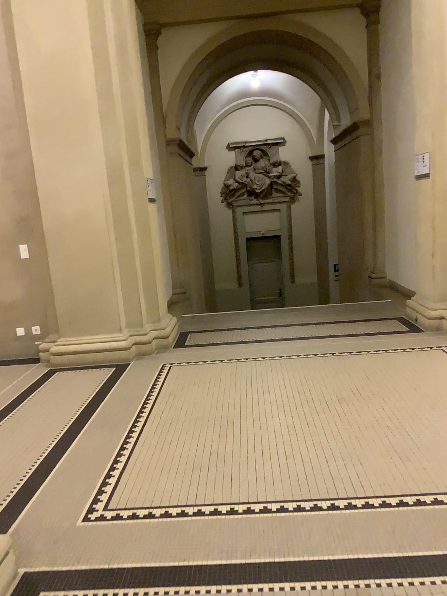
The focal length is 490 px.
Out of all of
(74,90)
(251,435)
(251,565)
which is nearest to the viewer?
(251,565)

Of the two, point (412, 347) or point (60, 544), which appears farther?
point (412, 347)

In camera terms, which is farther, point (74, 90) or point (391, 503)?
point (74, 90)

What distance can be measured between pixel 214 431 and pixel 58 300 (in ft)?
8.07

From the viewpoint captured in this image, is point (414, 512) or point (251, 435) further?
point (251, 435)

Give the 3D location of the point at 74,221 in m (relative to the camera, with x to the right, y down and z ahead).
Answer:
(-1.44, -0.68, 4.81)

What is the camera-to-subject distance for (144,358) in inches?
195

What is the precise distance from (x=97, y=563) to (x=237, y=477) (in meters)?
0.86

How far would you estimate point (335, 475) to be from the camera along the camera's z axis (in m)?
2.62

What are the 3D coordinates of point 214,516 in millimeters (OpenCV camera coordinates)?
(-40, 1075, 2359)

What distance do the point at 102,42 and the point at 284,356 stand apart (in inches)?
138

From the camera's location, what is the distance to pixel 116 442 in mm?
3193

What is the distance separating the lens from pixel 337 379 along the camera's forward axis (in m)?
4.00

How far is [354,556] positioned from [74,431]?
209 cm

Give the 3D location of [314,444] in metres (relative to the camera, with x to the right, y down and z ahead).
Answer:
(0.55, 0.92, 2.96)

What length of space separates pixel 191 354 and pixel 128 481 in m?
2.31

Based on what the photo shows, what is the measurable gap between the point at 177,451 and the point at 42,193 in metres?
3.02

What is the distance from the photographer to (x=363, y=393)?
3658mm

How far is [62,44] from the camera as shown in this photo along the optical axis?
4555 millimetres

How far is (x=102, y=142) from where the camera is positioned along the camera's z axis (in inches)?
190

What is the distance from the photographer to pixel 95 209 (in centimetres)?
481

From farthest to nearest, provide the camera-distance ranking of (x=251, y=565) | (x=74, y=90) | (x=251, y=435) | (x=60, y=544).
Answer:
(x=74, y=90), (x=251, y=435), (x=60, y=544), (x=251, y=565)

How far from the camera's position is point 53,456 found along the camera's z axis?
307 centimetres
